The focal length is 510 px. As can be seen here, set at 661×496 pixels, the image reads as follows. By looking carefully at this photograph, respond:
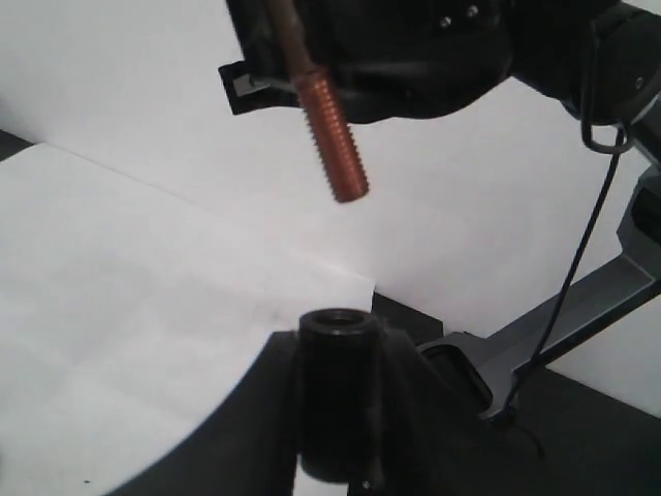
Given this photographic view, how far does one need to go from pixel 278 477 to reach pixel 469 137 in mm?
662

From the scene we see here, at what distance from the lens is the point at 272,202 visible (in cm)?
81.1

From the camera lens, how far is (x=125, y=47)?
2.415 feet

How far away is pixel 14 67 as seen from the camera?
0.781 metres

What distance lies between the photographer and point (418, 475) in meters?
0.067

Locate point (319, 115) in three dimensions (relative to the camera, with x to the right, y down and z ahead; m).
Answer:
(-0.004, -0.036, 0.164)

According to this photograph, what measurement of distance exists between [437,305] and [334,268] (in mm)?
182

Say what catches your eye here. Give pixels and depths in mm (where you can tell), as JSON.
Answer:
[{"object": "copper bolt", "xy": [332, 138]}, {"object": "black sleeve", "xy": [338, 398], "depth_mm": 102}]

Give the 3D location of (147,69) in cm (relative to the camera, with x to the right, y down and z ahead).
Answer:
(-26.7, -22.7, 74.7)

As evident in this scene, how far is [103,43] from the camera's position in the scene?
739 millimetres

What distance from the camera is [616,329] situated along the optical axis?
79.0 centimetres

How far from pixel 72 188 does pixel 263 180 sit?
28.1 cm

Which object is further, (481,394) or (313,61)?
(481,394)

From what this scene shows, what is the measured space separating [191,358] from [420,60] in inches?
19.42

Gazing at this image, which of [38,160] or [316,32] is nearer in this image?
[316,32]

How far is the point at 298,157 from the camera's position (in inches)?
30.14

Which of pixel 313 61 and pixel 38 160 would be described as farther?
pixel 38 160

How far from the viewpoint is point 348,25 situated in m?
0.163
